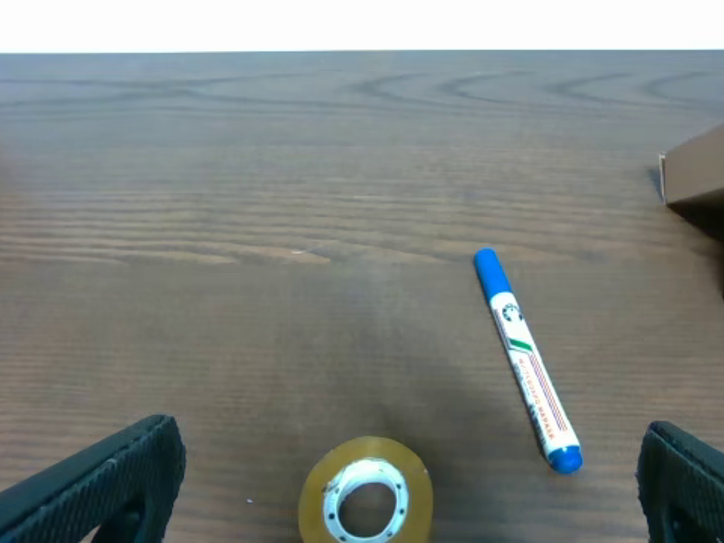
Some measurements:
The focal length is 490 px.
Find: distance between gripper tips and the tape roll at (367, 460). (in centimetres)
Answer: 13.1 centimetres
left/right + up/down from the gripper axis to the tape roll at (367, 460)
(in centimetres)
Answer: left 1.7 centimetres, down 9.7 centimetres
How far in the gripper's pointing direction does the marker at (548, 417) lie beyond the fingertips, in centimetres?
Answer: 10.9 centimetres
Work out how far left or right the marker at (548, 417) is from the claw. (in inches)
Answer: right 2.7 inches
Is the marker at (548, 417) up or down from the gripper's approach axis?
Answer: down
